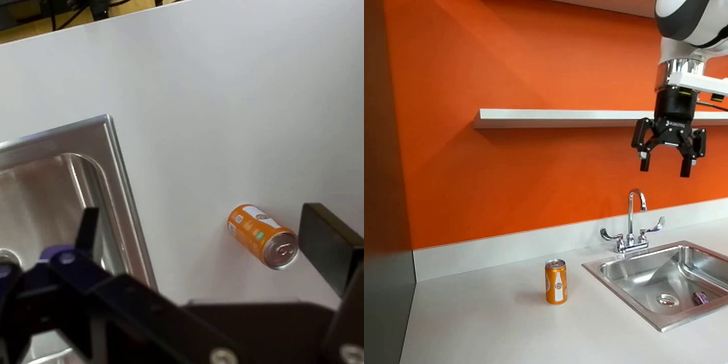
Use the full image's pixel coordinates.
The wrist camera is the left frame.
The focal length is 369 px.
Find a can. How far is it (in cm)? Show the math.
Location: (259, 232)
Edge pixels: (229, 215), (295, 259)
Apparent span = √((295 - 229)² + (259 - 215)²) = 79 px
Actual span ≈ 10.8 cm
Depth = focal length × actual span / apparent span = 369 × 10.8 / 79 = 50.4 cm
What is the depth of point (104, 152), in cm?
49.6
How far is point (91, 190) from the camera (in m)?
0.59
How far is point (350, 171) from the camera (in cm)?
58.4
